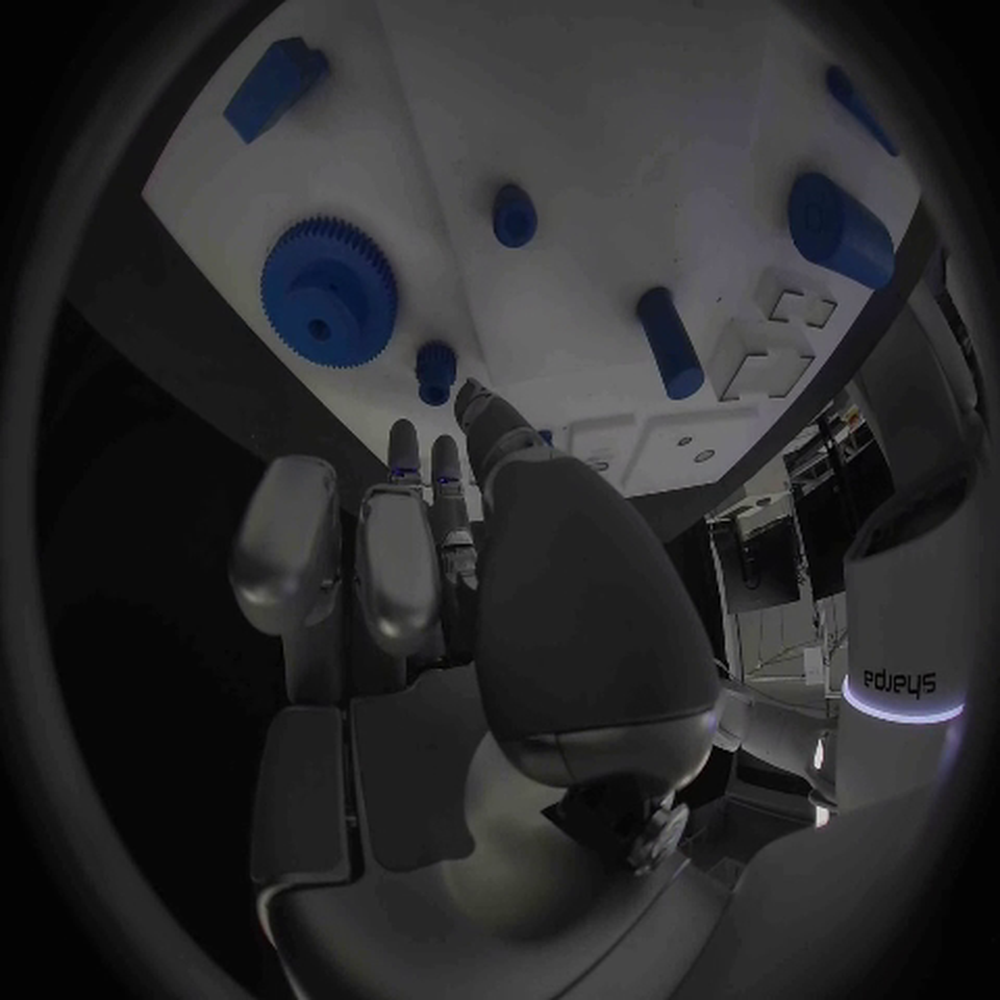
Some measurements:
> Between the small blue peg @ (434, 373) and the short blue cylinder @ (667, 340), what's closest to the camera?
short blue cylinder
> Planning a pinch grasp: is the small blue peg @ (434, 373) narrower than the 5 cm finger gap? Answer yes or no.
yes
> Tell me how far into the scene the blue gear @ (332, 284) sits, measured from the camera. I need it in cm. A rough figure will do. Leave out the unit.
8
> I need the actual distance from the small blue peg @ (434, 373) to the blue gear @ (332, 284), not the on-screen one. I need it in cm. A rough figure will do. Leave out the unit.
6
